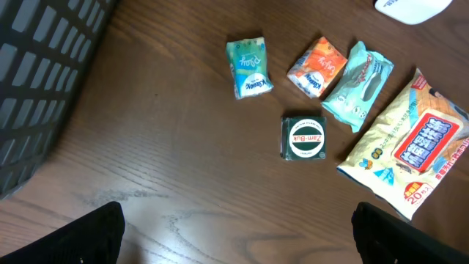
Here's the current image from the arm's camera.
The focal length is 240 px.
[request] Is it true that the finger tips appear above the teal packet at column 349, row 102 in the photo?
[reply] no
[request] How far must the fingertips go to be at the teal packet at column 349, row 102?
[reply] 30.5 cm
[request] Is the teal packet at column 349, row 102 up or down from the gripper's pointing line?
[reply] down
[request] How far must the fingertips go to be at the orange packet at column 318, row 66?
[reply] 29.2 cm
